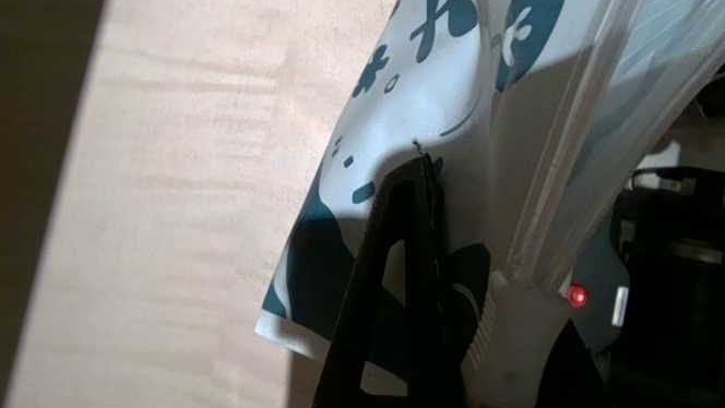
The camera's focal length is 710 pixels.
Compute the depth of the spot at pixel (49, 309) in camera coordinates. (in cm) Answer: 28.1
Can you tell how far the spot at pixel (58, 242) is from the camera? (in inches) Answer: 11.2
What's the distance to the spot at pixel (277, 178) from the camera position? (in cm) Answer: 27.9
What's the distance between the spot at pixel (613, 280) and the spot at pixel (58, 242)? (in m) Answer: 0.619
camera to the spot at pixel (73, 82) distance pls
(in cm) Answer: 28.8
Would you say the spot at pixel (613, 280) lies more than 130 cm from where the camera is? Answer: no
